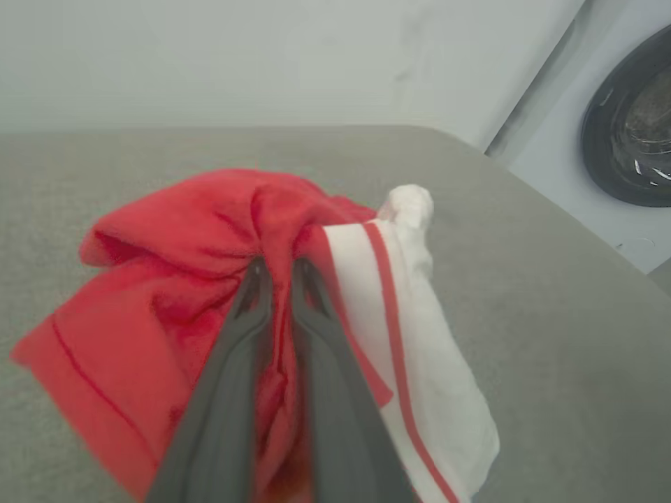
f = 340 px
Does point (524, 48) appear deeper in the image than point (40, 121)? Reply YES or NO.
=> YES.
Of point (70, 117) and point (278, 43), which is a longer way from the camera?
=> Point (278, 43).
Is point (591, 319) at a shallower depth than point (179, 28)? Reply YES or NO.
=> YES.
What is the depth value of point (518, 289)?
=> 31.1cm.
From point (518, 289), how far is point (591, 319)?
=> 7.8cm.
